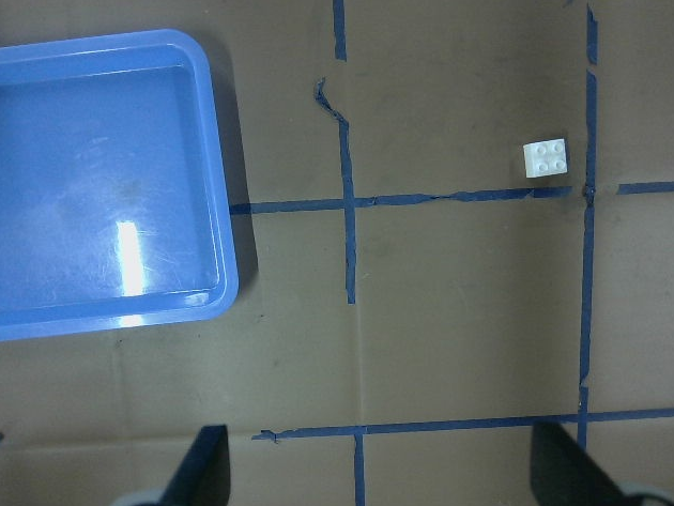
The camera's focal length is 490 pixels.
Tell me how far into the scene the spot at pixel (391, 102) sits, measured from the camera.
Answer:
47.1 cm
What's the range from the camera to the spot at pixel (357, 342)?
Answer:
50.9 cm
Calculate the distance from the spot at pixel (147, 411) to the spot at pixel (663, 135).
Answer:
59.1 cm
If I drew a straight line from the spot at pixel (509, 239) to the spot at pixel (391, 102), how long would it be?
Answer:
17.9 cm
